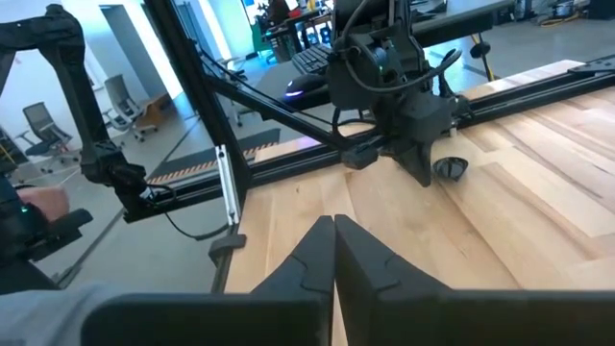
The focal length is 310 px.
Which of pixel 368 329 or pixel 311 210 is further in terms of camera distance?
pixel 311 210

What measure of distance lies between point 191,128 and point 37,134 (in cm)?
191.7

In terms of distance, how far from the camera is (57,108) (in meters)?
4.214

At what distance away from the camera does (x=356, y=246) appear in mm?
80

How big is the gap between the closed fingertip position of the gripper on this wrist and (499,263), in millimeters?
303

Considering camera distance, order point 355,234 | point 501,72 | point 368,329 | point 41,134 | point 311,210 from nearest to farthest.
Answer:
point 368,329, point 355,234, point 311,210, point 501,72, point 41,134

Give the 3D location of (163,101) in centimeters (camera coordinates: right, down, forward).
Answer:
(-222.4, -115.9, 490.5)

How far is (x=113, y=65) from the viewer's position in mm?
4309

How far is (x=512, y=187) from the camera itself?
0.417 m

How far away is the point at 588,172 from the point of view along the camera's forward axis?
399 millimetres

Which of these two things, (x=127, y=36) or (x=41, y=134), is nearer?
(x=41, y=134)

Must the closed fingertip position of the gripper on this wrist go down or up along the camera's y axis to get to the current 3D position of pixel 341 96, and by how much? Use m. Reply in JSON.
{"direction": "up", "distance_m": 0.105}

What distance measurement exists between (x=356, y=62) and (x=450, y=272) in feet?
0.806

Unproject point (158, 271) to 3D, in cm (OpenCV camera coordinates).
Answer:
(-83.6, 55.0, 176.8)

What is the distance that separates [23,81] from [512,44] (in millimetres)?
5869

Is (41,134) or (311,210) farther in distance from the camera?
(41,134)

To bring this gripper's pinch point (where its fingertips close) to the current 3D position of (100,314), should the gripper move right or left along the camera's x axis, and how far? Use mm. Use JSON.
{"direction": "left", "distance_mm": 34}

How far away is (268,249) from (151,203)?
33.2cm

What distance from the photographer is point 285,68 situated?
1231 millimetres

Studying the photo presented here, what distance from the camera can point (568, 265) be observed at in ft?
0.997

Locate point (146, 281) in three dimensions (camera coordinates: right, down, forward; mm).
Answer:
(-879, 590, 1722)

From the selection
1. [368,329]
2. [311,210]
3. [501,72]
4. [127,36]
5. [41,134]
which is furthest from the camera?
[127,36]

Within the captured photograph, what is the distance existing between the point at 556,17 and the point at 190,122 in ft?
15.781

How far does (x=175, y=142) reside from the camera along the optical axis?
390.1cm

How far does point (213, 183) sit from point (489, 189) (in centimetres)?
50.3

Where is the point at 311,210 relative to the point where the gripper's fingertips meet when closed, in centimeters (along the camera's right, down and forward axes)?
(0.1, 4.0, 39.9)

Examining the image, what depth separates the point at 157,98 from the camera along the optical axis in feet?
15.763
